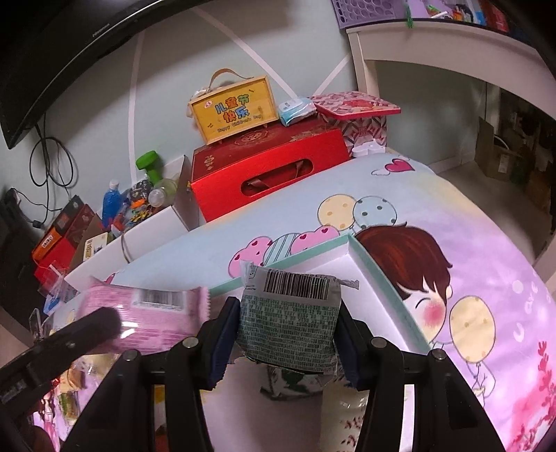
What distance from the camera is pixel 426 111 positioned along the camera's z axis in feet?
2.189

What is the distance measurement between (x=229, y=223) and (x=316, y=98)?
1.429 ft

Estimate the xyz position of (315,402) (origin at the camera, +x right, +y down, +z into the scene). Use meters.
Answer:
(0.028, 0.129, 0.140)

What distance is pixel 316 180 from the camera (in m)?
0.339

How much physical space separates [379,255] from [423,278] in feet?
0.176

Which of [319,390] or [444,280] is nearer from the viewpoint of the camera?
[319,390]

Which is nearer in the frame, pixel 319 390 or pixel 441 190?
pixel 319 390

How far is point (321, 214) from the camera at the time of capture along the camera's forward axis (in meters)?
0.281

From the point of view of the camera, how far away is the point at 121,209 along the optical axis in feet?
1.692

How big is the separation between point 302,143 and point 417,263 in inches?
12.48

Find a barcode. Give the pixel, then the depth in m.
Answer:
(296, 285), 0.104 m

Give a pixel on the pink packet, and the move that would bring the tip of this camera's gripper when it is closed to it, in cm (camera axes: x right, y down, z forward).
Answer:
(146, 313), offset (-9.4, 1.0, -0.9)

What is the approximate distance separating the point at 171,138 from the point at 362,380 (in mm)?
682

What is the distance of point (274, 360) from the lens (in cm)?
9.7

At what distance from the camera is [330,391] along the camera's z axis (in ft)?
0.409

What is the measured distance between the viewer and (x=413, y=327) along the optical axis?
13.8cm

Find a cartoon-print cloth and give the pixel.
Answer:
[469,278]

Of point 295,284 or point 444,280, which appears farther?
point 444,280

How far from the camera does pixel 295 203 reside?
316mm

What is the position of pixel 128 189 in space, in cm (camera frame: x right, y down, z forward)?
(-50.1, -18.3, 55.3)
